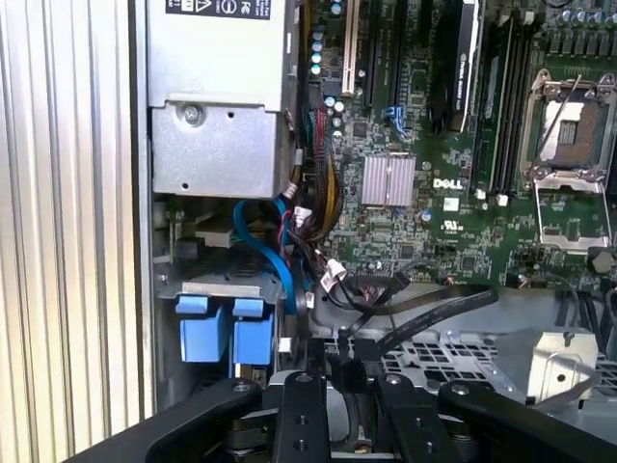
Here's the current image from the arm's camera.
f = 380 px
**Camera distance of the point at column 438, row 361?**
13.1 in

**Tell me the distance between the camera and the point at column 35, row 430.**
15.8 in

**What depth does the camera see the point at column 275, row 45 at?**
7.2 in

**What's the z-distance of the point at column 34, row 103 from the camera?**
13.6 in

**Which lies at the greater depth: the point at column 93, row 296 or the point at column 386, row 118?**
The point at column 93, row 296

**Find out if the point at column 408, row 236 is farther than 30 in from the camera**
No

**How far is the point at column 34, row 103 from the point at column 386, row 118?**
12.5 in

